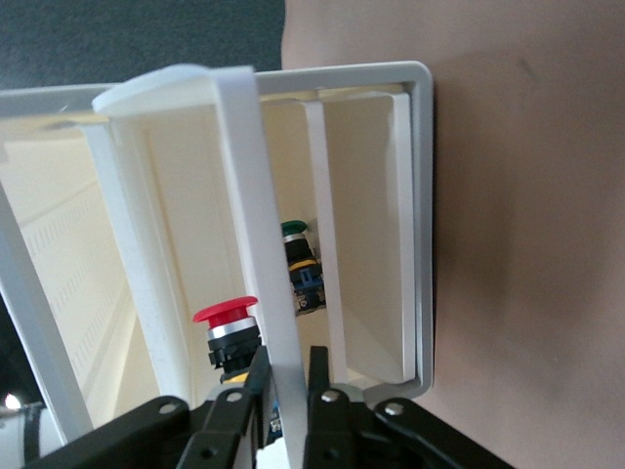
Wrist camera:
Find the real distance, not the image one, between point <17, 207> and point <269, 102>.
Answer:
6.7 inches
If you measured from the camera, would point <472, 97> or point <162, 259> be closer?
Answer:
point <472, 97>
Depth reading at point <17, 207>?
Answer:
9.2 inches
Estimate the extra distance from the camera to point <452, 93> compared with point <102, 137>.
Answer:
1.6 inches
Less than 10 inches from the camera: is that where point <184, 112> is? Return a boolean.
Answer:
true
